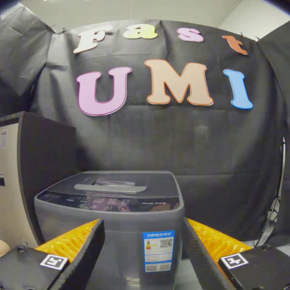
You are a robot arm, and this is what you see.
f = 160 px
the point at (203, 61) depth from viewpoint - 75.7 centimetres
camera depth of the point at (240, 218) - 70.6 centimetres
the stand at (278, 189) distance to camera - 70.9 centimetres
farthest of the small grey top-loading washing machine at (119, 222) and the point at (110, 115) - the point at (110, 115)
